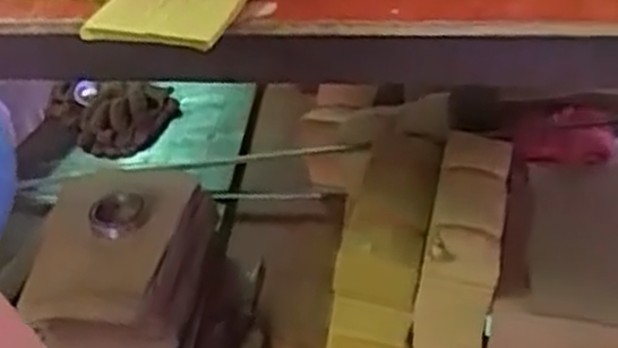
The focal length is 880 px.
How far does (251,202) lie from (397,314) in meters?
0.453

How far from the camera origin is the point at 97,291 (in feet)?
3.615

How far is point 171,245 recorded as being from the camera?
112.1 centimetres

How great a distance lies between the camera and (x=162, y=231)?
3.764 ft

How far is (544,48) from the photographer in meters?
0.709

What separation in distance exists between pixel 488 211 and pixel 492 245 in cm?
5.5

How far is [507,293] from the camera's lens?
3.008 feet

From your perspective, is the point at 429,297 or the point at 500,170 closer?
the point at 429,297

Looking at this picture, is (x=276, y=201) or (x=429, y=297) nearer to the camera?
(x=429, y=297)

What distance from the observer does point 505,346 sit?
3.047ft

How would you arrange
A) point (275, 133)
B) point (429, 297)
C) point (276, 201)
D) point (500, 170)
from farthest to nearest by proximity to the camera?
point (275, 133)
point (276, 201)
point (500, 170)
point (429, 297)

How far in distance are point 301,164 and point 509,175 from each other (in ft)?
1.230

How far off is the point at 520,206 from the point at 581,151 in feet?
0.439

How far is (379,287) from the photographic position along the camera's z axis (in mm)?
942

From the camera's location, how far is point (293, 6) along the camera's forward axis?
0.762 meters

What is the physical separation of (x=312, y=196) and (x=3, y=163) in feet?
3.219

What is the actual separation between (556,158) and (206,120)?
65.6cm

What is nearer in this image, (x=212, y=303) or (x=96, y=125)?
(x=212, y=303)

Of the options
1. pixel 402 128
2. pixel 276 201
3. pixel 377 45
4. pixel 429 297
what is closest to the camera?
pixel 377 45

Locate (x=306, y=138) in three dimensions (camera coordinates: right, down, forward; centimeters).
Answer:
(-0.4, -5.4, 134.6)

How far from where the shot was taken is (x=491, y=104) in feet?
3.888

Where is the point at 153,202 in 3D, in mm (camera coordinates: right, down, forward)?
(-209, 38, 1179)

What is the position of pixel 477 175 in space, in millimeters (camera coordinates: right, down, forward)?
(199, 1, 1033)
